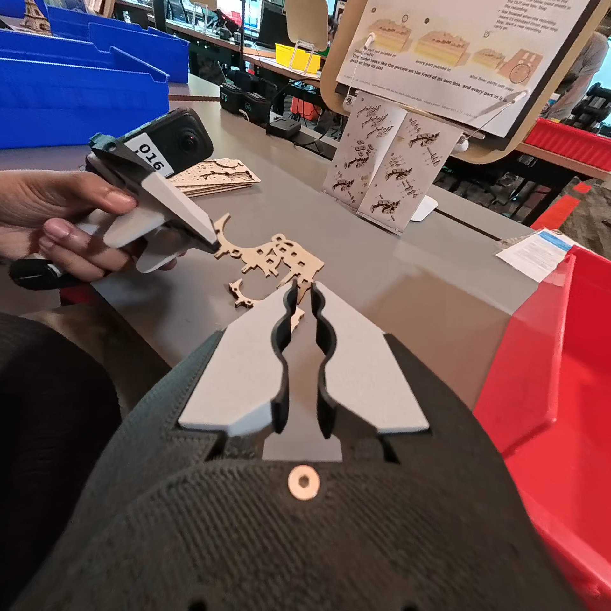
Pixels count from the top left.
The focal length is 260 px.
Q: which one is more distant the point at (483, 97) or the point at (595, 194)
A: Comparing the point at (595, 194) and the point at (483, 97), the more distant object is the point at (595, 194).
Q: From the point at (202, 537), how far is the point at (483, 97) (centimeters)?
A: The segment joining the point at (202, 537) and the point at (483, 97) has a length of 54.6 centimeters.
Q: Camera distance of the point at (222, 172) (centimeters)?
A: The point at (222, 172) sits 43.0 centimeters from the camera.
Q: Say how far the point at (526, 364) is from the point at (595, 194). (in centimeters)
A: From the point at (526, 364) to the point at (595, 194) it is 709.7 centimeters.
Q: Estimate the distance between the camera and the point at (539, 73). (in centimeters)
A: Relative to the camera, the point at (539, 73) sits at a depth of 34.7 centimeters.
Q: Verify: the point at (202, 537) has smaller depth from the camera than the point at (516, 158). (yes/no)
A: yes
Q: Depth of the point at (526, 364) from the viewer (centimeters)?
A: In this image, the depth of the point at (526, 364) is roughly 18.5 centimeters.
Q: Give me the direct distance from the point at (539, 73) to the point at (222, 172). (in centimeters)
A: The distance from the point at (539, 73) to the point at (222, 172) is 47.3 centimeters.
